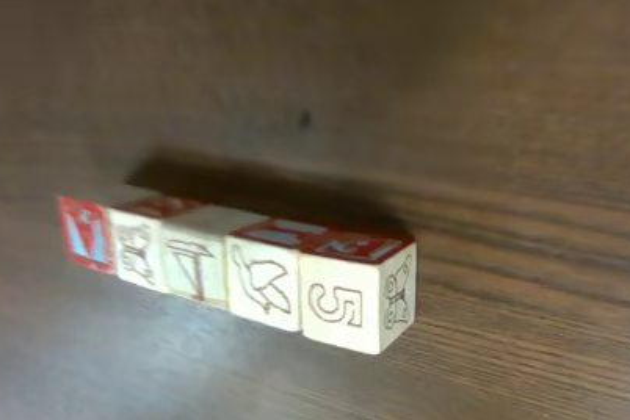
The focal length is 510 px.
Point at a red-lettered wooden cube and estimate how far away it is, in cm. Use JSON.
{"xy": [358, 267], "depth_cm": 15.4}
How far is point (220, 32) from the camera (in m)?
0.187
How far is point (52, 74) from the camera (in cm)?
23.6
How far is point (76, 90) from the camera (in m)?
0.232
